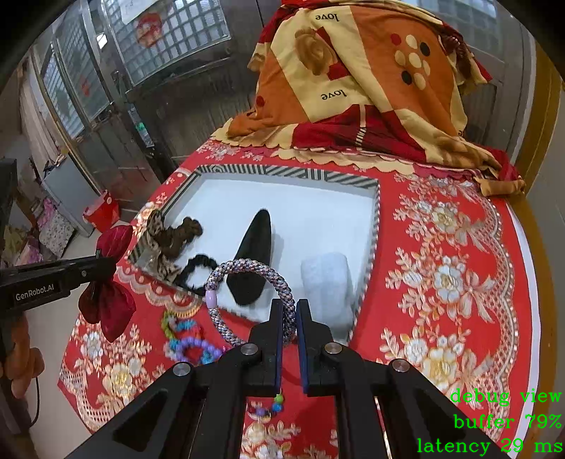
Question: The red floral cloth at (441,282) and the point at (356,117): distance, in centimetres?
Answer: 37.5

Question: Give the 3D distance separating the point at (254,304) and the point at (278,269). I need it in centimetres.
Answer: 5.2

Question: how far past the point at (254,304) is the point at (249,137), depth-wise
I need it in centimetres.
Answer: 22.3

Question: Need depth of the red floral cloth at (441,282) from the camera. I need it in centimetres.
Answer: 21.4

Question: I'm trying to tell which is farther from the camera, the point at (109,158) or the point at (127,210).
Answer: point at (127,210)

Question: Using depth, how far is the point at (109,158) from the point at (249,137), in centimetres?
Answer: 162.5

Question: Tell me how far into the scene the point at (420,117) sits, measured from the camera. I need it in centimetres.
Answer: 32.2

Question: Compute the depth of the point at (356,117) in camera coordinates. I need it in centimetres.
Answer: 39.1

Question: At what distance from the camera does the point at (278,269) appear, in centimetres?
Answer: 26.3

